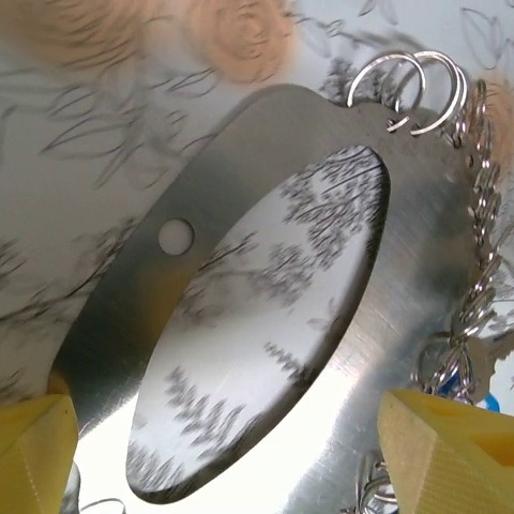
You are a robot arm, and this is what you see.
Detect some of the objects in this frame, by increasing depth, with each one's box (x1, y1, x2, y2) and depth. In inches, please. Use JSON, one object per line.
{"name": "metal key ring", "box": [347, 51, 426, 133], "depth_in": 4.9}
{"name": "silver metal plate", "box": [51, 86, 475, 514], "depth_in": 5.2}
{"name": "metal key ring", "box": [410, 50, 468, 136], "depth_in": 5.6}
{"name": "silver metal chain", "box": [341, 51, 511, 514], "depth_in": 5.7}
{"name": "metal key ring", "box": [410, 332, 452, 390], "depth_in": 6.0}
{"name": "metal key ring", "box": [424, 345, 463, 395], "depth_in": 6.1}

